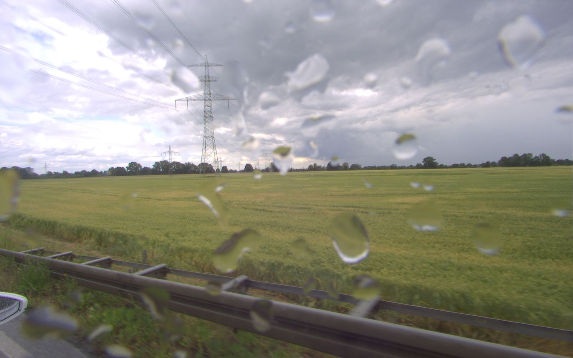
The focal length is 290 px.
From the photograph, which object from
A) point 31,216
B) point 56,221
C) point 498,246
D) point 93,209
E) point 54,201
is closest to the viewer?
point 498,246

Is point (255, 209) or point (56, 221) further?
point (255, 209)

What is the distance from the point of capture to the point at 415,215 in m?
15.8

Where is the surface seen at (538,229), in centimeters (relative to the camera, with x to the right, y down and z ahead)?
(1040, 179, 1209)

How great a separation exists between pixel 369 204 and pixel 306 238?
37.5ft

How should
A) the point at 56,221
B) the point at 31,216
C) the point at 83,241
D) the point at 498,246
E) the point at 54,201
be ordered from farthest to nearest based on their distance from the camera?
the point at 54,201, the point at 31,216, the point at 56,221, the point at 83,241, the point at 498,246

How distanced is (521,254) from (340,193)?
2440cm

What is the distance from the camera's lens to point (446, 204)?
2098cm

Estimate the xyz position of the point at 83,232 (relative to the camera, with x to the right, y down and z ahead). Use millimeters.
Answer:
(-8549, 1947, 12317)

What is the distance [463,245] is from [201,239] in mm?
8910

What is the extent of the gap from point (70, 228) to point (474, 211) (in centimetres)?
2107

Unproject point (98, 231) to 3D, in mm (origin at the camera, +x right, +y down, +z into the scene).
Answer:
(-7349, 1781, 11420)

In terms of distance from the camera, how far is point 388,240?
10.6m

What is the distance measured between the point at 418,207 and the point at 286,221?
10122 mm

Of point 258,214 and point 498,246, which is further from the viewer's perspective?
point 258,214

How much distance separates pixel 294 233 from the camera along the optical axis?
11.9 metres

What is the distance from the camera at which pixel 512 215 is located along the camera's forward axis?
619 inches

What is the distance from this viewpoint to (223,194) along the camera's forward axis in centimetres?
3542

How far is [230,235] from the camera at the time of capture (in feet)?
37.6

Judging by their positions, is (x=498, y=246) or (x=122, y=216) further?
(x=122, y=216)

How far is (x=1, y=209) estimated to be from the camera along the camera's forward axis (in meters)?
20.5

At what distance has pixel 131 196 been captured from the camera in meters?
35.6

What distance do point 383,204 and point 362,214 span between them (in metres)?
5.02
